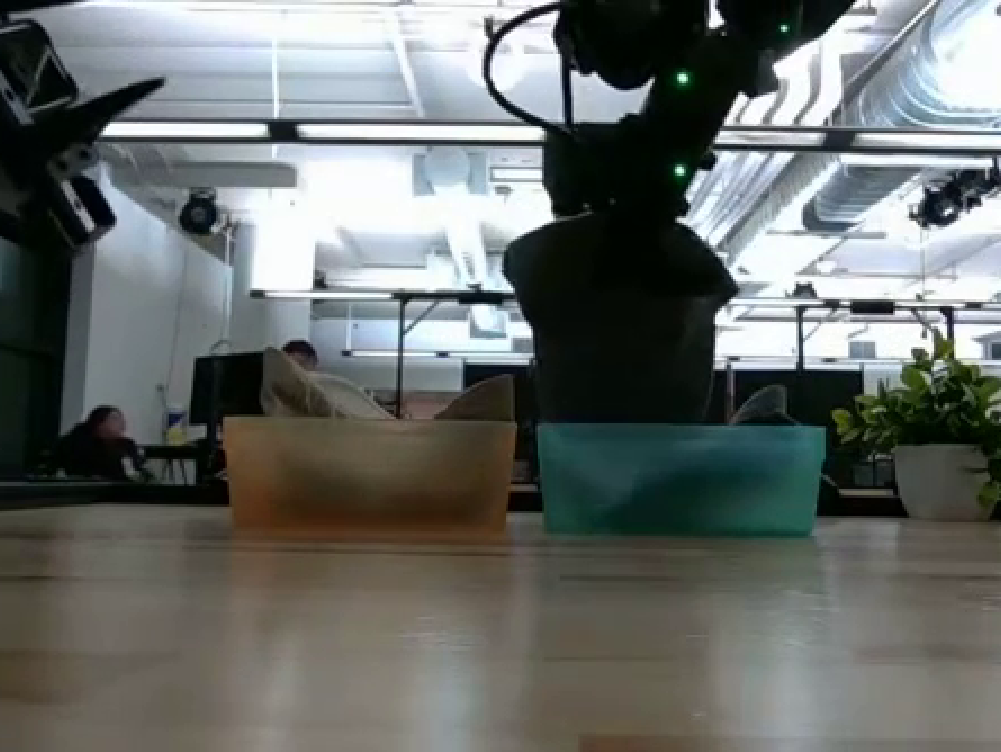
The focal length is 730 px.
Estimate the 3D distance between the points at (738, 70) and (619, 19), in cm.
9.1
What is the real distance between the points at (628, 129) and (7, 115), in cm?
37.4
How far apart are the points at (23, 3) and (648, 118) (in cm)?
35.6
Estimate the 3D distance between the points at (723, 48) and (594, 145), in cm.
10.5
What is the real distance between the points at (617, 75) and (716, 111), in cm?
7.5
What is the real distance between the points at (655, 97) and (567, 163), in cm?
7.2
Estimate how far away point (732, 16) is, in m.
0.482
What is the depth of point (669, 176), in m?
0.517
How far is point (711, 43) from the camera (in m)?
0.465
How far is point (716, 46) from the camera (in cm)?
46.5
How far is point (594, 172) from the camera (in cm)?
50.8
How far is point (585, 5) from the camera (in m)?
0.497
